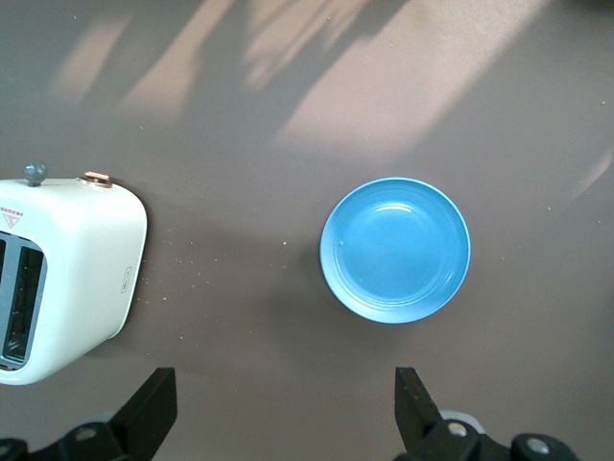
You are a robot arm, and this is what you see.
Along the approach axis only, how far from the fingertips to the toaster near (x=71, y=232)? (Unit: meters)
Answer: Looks like 0.223 m.
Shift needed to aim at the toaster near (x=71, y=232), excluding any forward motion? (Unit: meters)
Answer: It needs 0.238 m to the left and 0.044 m up.
